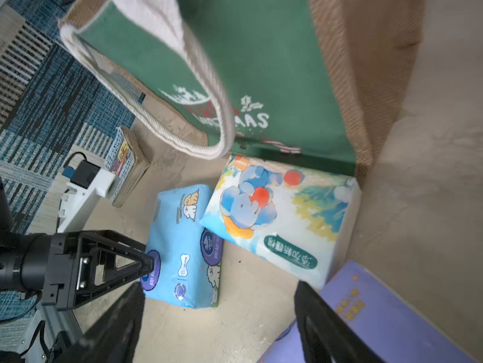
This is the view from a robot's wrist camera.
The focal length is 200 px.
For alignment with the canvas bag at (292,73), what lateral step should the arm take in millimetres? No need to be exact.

right by 44

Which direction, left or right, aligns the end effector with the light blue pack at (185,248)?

left

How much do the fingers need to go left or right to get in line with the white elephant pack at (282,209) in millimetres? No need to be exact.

right by 56

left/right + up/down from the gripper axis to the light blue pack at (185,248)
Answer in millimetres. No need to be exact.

left by 42, down by 91

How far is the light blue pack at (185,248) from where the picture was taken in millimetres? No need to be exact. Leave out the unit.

245

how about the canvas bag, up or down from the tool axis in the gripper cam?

up

